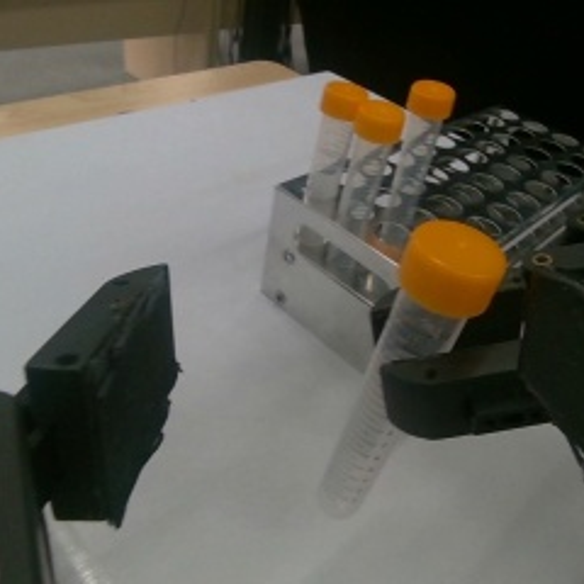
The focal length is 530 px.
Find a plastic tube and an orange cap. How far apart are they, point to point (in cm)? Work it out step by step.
Plastic tube: pixel (431, 96), depth ~ 24.7 cm
Orange cap: pixel (453, 259), depth ~ 10.8 cm
Difference in the image plane ~ 9.1 cm
Depth difference = 24.7 - 10.8 = 13.9 cm
Distance = sqrt(difference in the image plane**2 + depth difference**2) = sqrt(9.1**2 + 13.9**2) = 16.6 cm
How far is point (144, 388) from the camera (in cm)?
9.1
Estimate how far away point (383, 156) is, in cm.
23.3
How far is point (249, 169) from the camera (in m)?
0.425
